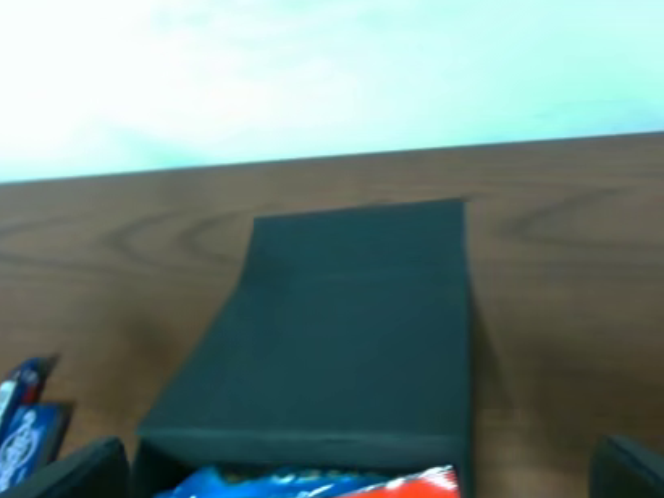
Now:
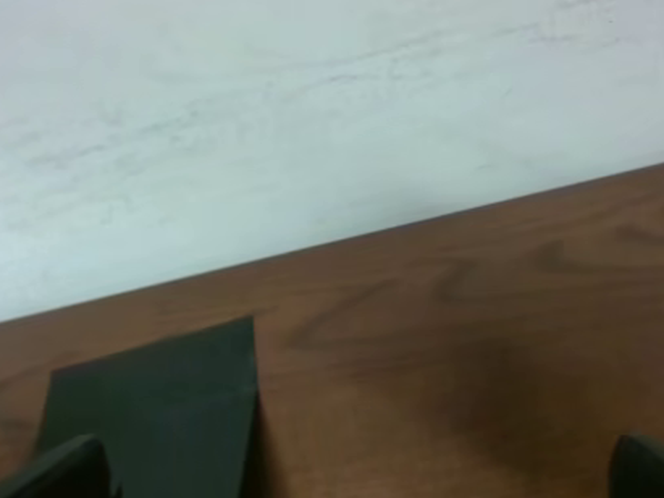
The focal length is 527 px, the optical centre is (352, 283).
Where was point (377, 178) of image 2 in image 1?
[628, 75]
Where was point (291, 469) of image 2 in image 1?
[500, 352]
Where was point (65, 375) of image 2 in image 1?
[269, 224]
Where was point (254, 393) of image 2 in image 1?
[464, 273]
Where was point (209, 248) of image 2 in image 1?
[422, 124]
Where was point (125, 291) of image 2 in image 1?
[327, 156]
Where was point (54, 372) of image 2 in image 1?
[257, 219]
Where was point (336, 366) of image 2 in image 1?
[555, 263]
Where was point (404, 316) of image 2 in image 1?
[637, 227]
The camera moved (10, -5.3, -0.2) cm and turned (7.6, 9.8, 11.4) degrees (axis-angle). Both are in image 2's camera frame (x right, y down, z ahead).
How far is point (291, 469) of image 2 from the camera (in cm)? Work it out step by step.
In image 1: (500, 352)
Lens distortion: small
With the camera's turn undone = (500, 352) rotated by (-7.6, -9.8, -11.4) degrees = (426, 399)
Parallax in x = 426 - 291 = 135 px
Pixels from centre = 426 - 352 = 74 px
Depth = (focal length * move right - pixels from centre * move ahead) / parallax = (527 * 10 - 74 * (-0.2)) / 135 = (5270 - (-14.8)) / 135 = 5284.8 / 135 = 39.1 cm
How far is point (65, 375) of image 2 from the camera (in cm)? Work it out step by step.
In image 1: (269, 224)
Lens distortion: small
With the camera's turn undone = (269, 224) rotated by (-7.6, -9.8, -11.4) degrees = (171, 320)
Parallax in x = 171 - 65 = 106 px
Pixels from centre = 171 - 352 = -181 px
Depth = (focal length * move right - pixels from centre * move ahead) / parallax = (527 * 10 - (-181) * (-0.2)) / 106 = (5270 - 36.2) / 106 = 5233.8 / 106 = 49.4 cm
